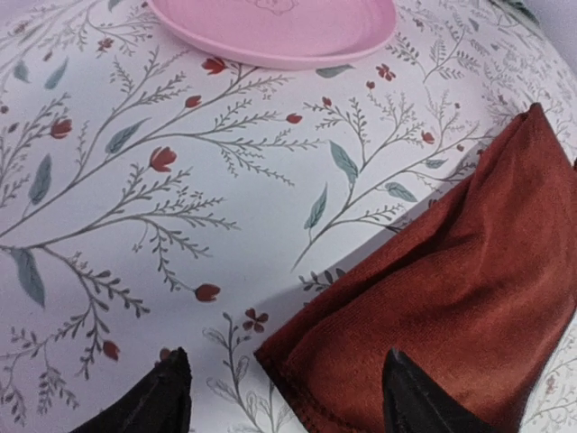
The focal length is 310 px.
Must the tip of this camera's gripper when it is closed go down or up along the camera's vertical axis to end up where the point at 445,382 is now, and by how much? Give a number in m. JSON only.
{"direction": "down", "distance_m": 0.033}

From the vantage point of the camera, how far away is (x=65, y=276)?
0.414 ft

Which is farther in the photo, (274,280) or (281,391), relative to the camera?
(274,280)

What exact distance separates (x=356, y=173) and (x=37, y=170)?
190mm

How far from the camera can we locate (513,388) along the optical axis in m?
0.136

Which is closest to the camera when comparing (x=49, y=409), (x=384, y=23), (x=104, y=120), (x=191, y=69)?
(x=49, y=409)

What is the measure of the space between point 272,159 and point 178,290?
0.280 ft

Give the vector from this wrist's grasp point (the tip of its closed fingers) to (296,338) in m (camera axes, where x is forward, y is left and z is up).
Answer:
(0.034, -0.004, -0.004)

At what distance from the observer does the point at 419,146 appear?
19.3 cm

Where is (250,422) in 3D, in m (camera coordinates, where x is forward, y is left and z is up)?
(0.123, 0.017, -0.100)

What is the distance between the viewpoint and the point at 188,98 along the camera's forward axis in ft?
0.558

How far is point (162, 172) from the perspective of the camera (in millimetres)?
153

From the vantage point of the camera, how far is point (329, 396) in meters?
0.117

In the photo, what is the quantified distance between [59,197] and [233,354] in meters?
0.124

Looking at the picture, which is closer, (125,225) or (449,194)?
(125,225)

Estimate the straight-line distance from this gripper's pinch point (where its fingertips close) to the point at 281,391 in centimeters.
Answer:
3.6

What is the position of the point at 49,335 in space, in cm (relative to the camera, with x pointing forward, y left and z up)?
(11.5, 11.9, -6.2)

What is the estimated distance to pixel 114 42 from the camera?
0.175 meters

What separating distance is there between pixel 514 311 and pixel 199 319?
189 mm

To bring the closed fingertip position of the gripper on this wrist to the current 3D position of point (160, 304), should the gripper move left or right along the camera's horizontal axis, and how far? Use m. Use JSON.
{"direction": "left", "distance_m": 0.060}

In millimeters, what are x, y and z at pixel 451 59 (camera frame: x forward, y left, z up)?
(239, -157, 144)

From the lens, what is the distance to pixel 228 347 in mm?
133

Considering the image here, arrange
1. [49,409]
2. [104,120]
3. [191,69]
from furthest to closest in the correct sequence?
[191,69] > [104,120] > [49,409]

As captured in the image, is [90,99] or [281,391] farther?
[90,99]

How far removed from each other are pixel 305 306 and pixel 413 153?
4.83 inches

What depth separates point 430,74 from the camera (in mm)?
223

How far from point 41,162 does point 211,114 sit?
10.8 cm
